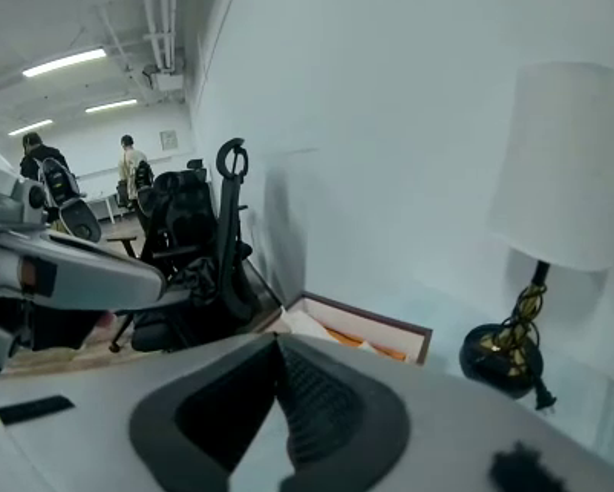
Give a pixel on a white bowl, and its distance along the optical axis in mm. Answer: not in this picture
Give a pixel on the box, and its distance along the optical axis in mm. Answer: <357, 327>, 325mm
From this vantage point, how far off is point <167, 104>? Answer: 4183mm
